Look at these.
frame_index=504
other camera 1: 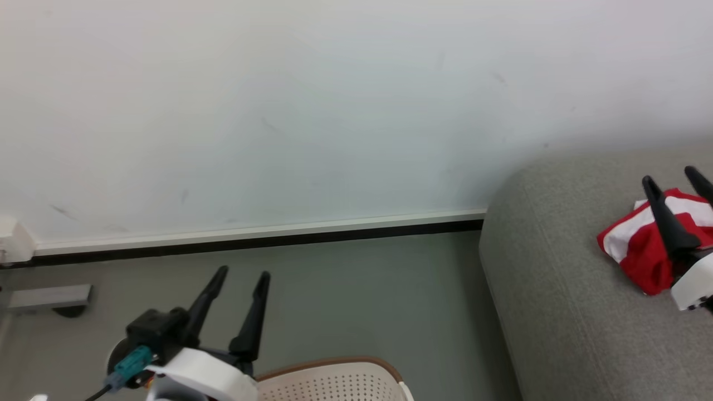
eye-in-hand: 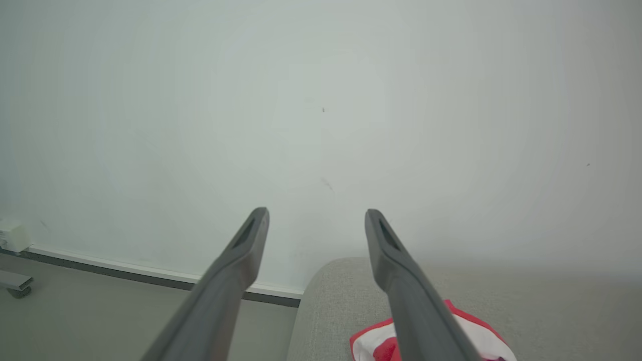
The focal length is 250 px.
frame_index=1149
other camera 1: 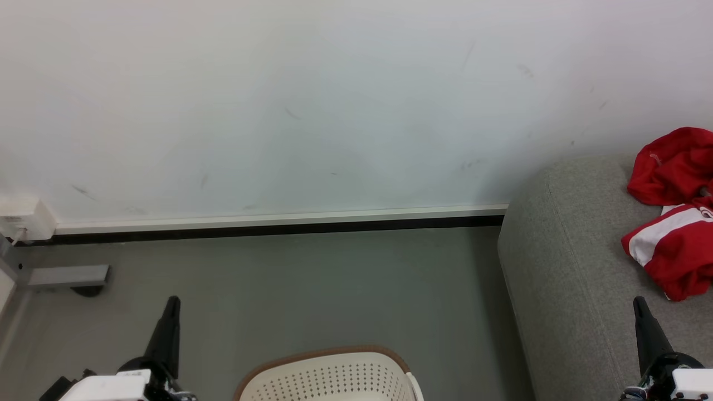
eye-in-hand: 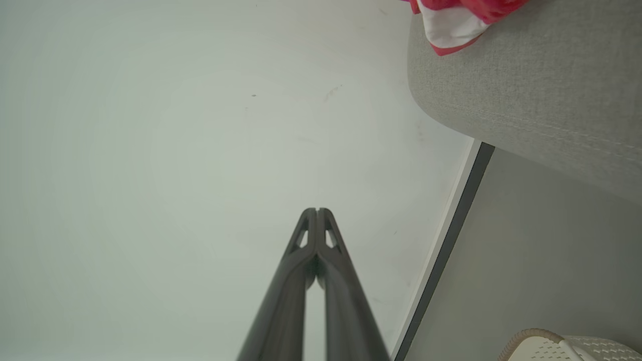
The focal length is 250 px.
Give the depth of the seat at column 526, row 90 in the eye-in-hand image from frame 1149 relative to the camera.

176 millimeters.

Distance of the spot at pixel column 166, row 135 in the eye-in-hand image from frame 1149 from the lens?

548 millimeters.

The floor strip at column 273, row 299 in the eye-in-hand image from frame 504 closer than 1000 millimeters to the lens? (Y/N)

Y.

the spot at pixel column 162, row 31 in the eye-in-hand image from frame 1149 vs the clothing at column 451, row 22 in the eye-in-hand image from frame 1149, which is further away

The spot at pixel column 162, row 31 in the eye-in-hand image from frame 1149.

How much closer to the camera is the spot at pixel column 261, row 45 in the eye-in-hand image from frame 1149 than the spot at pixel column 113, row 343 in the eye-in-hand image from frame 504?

145 millimeters.

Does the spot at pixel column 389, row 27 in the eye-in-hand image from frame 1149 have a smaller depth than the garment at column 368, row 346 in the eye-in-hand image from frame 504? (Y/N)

N.

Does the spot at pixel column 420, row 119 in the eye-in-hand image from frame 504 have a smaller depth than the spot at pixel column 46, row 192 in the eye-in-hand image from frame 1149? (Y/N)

Y.

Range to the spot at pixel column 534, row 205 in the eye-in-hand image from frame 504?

517 millimeters.

